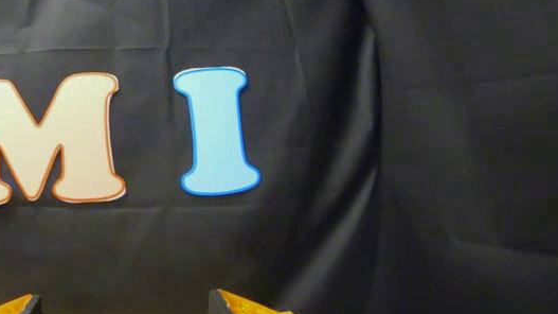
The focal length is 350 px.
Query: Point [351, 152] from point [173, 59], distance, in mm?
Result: 534
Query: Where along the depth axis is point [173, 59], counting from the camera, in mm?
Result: 745
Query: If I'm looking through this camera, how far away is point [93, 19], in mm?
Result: 666
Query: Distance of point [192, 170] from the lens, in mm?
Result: 739
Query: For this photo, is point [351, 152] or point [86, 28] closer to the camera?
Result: point [86, 28]
